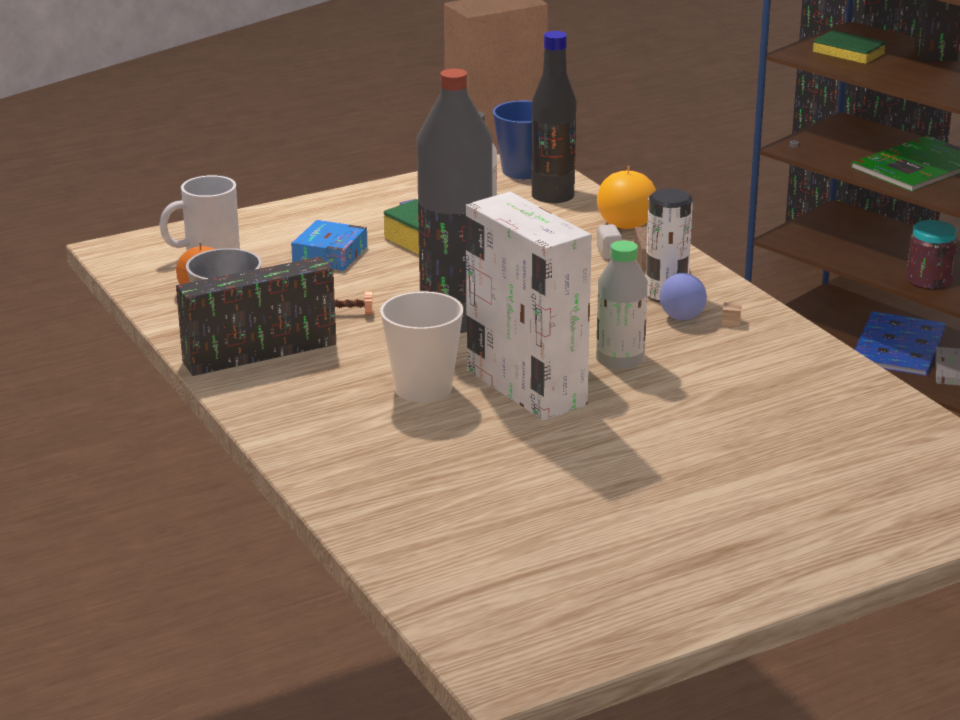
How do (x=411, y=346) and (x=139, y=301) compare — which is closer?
(x=411, y=346)

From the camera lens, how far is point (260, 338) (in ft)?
7.325

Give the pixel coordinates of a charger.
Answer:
[606, 238]

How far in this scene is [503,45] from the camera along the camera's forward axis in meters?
4.551

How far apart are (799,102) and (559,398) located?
2190 mm

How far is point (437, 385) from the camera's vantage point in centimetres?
215.1

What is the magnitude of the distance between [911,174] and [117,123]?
7.316 feet

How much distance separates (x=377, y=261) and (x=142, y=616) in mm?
881

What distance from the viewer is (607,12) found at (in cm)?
577.2

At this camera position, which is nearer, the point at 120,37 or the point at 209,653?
the point at 209,653

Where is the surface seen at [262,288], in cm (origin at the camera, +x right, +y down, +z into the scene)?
(-24.8, -8.2, 220.6)

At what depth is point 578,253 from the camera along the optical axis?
2.054 m

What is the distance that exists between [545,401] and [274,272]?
0.360 meters

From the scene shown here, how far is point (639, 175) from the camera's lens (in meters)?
2.551

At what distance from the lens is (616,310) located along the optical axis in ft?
7.195

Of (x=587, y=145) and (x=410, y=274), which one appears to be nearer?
(x=410, y=274)

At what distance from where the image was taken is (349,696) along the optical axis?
2880 mm

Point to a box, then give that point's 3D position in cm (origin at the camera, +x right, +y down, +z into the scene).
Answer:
(256, 315), at (-25.7, -5.1, 221.7)

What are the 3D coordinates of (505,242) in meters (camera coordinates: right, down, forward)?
(0.028, -0.127, 2.083)
